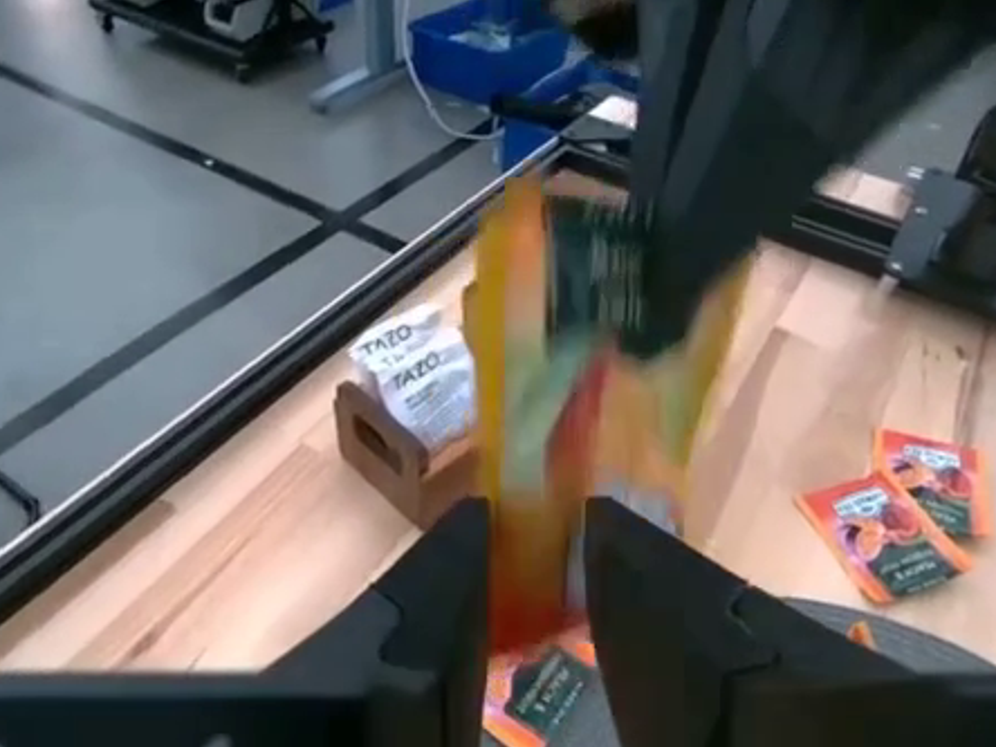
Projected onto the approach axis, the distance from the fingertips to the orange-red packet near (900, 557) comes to 26.0 cm.
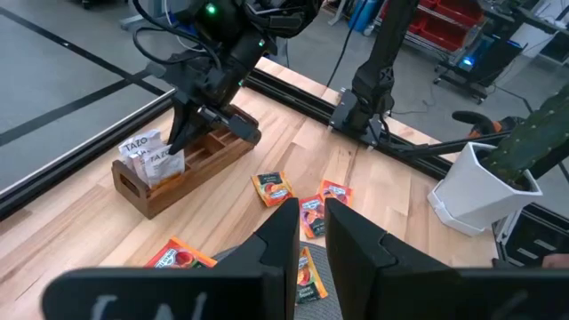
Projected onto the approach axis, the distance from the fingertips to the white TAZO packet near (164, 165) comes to 30.3 cm.
